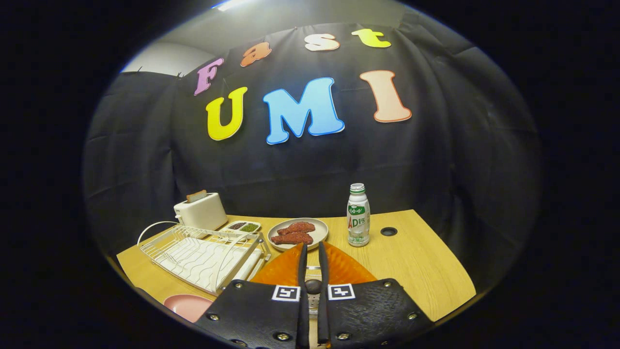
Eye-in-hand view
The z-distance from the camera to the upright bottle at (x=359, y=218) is 38.2 cm.
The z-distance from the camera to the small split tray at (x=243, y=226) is 59.2 cm.
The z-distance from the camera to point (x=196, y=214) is 48.4 cm.
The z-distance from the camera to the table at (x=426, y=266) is 23.9 cm.
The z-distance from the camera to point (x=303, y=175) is 67.7 cm.
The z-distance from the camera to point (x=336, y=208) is 67.5 cm.
